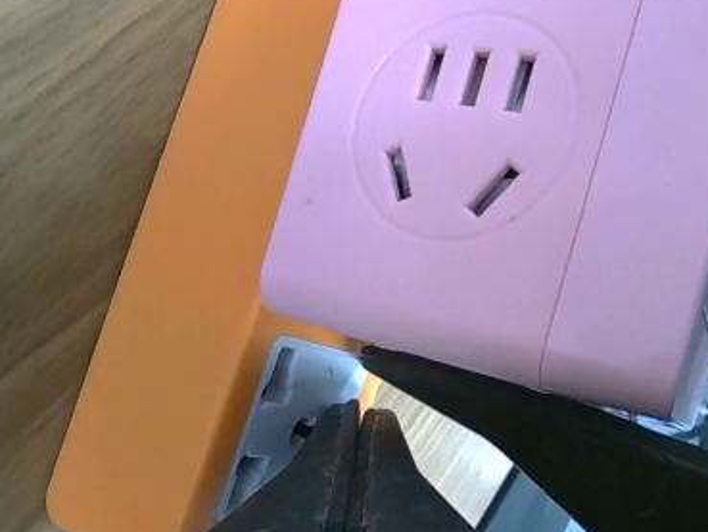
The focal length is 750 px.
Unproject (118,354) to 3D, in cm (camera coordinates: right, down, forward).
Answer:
(-4.0, 1.5, 12.9)

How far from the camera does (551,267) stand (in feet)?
0.303

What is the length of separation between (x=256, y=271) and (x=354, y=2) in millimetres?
43

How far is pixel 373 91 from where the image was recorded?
108 mm

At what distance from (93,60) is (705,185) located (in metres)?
0.092

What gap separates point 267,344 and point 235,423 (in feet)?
0.045

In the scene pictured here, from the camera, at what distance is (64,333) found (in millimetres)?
129

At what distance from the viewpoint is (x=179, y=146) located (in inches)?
5.27

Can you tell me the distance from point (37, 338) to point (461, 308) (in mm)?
72

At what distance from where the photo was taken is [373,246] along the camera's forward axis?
104 mm

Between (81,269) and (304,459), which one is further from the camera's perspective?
(81,269)

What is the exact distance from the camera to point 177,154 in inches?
5.26

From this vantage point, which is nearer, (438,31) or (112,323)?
(438,31)

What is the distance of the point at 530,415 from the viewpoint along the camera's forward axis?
3.98 inches

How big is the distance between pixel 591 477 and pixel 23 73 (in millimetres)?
97

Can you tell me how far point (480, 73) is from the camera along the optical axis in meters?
0.103

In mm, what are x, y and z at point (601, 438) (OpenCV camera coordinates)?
(31, 21, 90)

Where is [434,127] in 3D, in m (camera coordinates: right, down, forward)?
(0.011, -0.018, 0.103)

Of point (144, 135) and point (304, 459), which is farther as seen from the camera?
point (144, 135)

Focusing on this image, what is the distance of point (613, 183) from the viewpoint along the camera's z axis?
89 mm

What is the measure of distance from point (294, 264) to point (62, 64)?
47 mm
